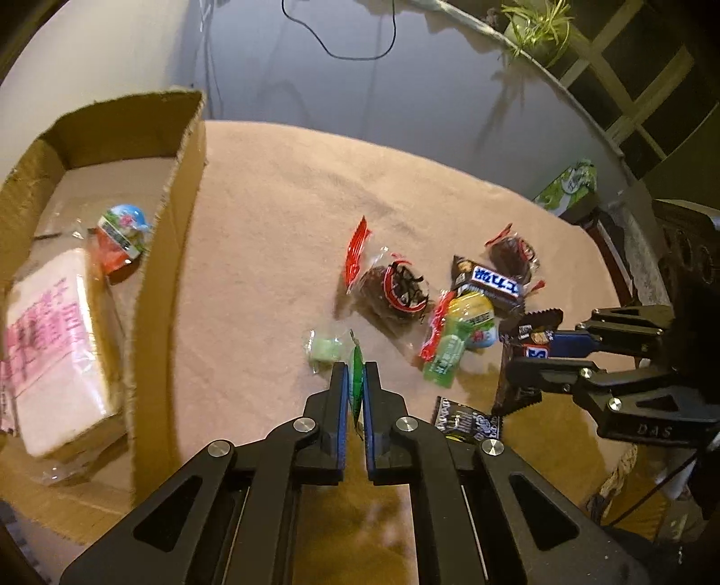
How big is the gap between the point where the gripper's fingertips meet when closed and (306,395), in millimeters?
35

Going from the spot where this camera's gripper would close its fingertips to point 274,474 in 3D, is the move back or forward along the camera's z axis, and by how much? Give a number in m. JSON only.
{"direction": "back", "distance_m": 0.073}

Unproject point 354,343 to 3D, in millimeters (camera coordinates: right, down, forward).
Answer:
(1, 26, 165)

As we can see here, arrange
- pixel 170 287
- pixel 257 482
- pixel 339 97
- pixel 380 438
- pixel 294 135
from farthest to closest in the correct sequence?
1. pixel 339 97
2. pixel 294 135
3. pixel 170 287
4. pixel 380 438
5. pixel 257 482

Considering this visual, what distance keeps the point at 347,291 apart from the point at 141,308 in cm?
12.2

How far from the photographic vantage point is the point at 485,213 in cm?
26.9

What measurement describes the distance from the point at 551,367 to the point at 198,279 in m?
0.21

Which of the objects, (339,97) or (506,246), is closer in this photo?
(506,246)

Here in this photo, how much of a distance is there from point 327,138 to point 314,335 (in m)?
0.19

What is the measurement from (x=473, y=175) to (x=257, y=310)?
852 millimetres

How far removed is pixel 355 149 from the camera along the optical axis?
9.40 inches

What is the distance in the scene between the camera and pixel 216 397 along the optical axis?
129 mm

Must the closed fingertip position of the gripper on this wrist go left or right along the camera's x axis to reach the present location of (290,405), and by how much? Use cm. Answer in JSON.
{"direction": "left", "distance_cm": 3.4}

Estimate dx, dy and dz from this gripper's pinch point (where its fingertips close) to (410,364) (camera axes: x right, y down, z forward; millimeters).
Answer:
(37, 7, 42)

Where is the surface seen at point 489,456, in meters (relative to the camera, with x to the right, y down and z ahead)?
(0.038, 0.043, 0.061)

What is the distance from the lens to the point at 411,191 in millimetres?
238

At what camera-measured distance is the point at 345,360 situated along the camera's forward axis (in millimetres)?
159

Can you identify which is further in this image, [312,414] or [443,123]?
[443,123]

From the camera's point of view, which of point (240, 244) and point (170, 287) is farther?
point (240, 244)

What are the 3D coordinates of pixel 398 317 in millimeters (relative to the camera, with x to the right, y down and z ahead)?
(26, 10, 162)

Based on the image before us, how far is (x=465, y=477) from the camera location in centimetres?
6.3

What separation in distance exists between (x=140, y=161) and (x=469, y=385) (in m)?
0.32

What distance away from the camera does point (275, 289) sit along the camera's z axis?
164 mm

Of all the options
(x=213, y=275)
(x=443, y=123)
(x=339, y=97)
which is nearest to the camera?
(x=213, y=275)

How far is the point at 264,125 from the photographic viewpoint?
0.22m

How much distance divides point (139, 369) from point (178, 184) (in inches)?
3.62

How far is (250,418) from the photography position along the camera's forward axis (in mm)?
130
